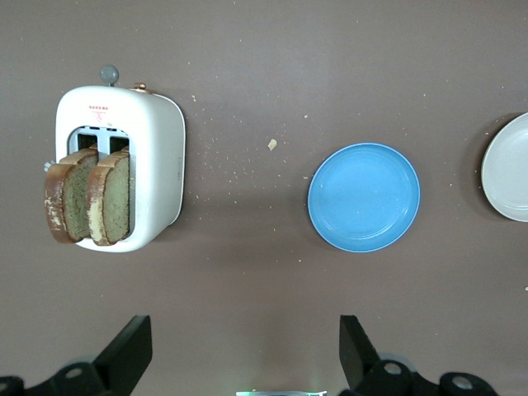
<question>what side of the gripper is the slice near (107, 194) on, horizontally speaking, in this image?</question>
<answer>left</answer>
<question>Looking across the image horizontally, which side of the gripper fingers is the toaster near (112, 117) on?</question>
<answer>left</answer>
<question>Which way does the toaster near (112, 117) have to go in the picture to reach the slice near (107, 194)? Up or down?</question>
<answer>down</answer>
